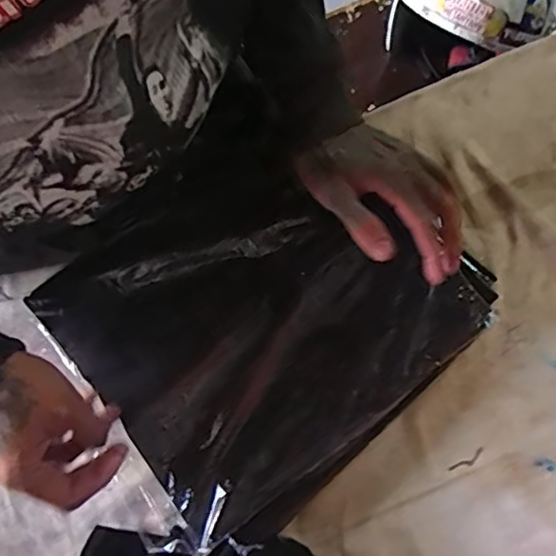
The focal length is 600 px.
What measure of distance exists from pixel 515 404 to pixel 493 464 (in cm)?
5.6

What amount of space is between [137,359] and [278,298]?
12.5 cm

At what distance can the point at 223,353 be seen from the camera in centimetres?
49.1

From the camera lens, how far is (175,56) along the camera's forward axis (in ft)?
1.238

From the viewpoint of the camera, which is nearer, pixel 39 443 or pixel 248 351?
pixel 39 443

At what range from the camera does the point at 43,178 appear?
357 mm

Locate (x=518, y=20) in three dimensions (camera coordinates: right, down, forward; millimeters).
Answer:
(343, -367, 838)

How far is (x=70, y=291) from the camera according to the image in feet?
1.635

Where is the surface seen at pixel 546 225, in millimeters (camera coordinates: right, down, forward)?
(251, -49, 549)

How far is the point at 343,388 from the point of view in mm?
480

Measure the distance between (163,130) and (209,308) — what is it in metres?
0.164

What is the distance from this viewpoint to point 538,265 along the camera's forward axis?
546 millimetres

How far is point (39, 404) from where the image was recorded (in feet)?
1.344

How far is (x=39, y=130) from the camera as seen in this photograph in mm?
322

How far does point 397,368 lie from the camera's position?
486 mm

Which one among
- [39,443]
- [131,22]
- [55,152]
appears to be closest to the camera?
[131,22]

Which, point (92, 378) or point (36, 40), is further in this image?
point (92, 378)

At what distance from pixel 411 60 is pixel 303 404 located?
751 mm

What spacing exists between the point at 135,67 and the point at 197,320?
219 mm

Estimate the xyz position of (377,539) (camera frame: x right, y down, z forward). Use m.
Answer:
(0.086, 0.226, 0.511)

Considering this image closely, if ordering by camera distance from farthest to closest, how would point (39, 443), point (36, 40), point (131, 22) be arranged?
point (39, 443) > point (131, 22) > point (36, 40)

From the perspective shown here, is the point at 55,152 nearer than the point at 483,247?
Yes

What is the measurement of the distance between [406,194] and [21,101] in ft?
0.910
